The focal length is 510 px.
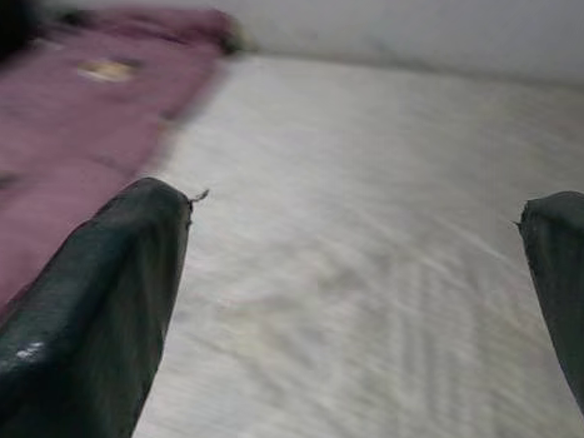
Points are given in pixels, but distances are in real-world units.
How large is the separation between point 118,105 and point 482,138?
2.400ft

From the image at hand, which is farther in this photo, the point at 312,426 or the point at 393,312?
the point at 393,312

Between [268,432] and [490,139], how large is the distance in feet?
2.48

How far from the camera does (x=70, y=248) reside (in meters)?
0.07

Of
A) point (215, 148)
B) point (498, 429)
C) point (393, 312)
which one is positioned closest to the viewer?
point (498, 429)

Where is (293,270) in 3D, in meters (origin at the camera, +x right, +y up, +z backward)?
(0.002, -0.068, -0.682)

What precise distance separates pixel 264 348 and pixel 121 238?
524 millimetres

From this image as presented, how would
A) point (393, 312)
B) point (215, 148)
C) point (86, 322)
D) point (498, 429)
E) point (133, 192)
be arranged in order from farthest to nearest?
1. point (215, 148)
2. point (393, 312)
3. point (498, 429)
4. point (133, 192)
5. point (86, 322)

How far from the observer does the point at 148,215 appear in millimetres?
82

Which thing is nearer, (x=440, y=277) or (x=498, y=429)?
(x=498, y=429)

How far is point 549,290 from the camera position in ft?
0.30

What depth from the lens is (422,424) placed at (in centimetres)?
50.8

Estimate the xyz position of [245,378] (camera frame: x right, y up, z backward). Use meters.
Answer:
(-0.048, -0.166, -0.549)

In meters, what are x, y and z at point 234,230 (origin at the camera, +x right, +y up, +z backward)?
(-0.083, -0.016, -0.749)

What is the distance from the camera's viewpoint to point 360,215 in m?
0.79

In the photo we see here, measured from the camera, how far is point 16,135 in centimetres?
91.6

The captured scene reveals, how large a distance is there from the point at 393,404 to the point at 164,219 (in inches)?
19.37

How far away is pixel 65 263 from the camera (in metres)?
0.07

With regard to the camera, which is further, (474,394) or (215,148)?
(215,148)

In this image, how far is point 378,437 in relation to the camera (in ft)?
1.63

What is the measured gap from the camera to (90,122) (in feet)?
3.14

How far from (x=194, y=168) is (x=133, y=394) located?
2.705 feet
